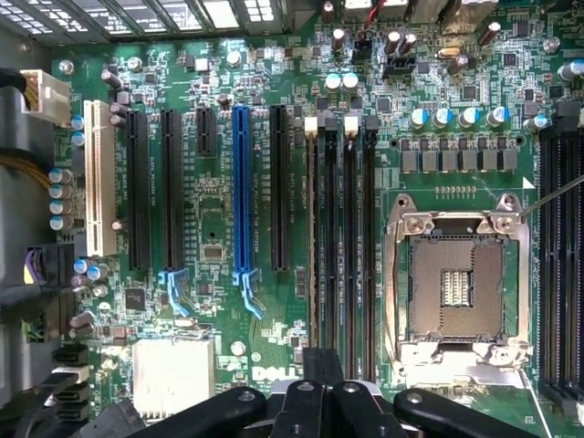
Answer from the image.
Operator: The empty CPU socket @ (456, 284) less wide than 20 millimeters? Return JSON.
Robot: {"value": false}
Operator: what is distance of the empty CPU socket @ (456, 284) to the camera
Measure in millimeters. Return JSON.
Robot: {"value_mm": 196}
